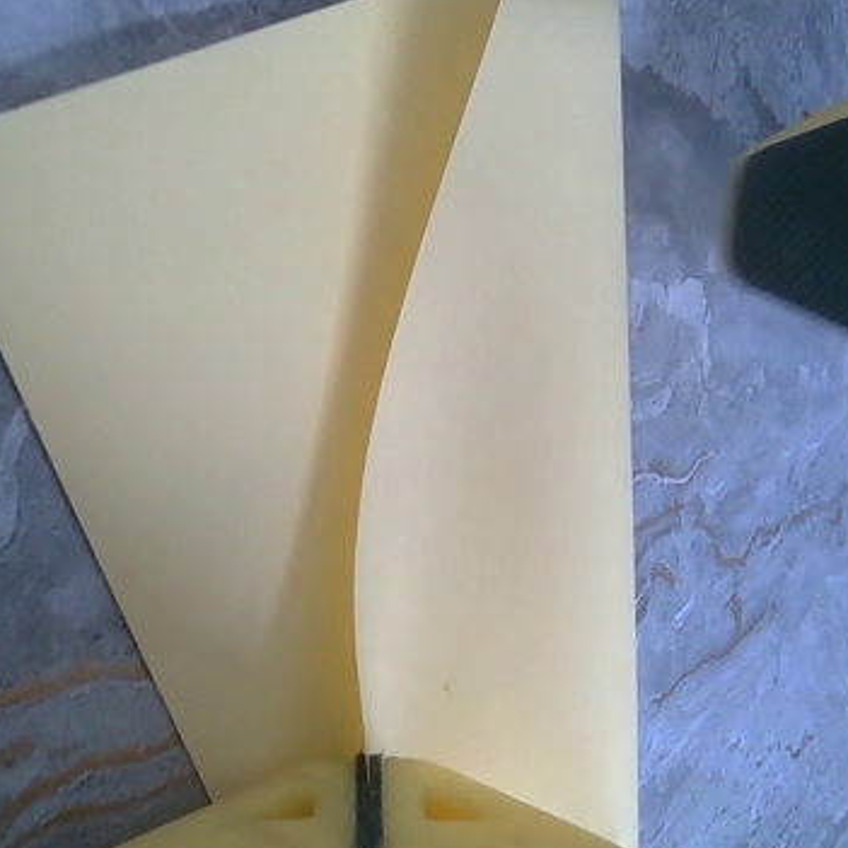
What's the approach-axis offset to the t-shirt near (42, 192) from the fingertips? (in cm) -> No t-shirt in view, so I can't say.
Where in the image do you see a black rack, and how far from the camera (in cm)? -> I can't answer that: there isn't a black rack in the photo.
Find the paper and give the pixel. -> (245, 366)
